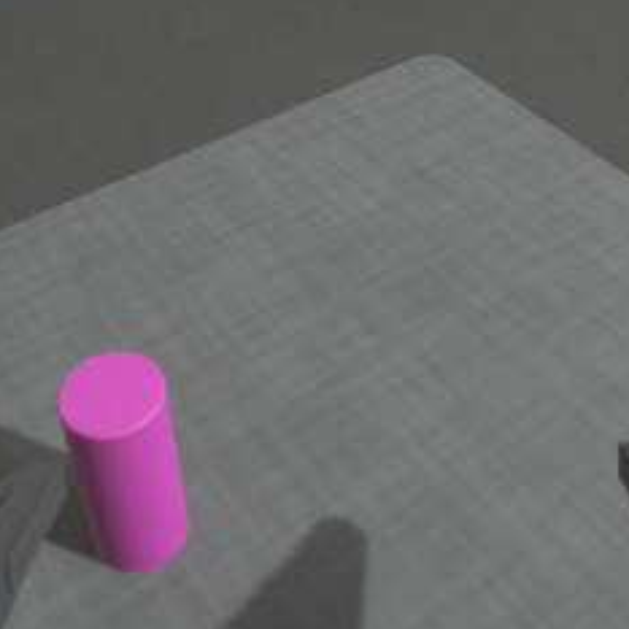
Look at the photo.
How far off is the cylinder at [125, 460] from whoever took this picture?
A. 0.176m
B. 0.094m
A

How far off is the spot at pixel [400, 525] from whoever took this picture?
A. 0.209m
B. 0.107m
A

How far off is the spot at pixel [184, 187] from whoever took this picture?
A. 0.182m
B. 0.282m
B

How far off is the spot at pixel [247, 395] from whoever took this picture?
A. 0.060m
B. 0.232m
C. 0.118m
B

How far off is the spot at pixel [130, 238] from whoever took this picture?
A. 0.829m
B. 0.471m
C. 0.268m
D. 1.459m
C

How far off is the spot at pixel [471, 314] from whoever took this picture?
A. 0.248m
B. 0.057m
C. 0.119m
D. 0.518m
A

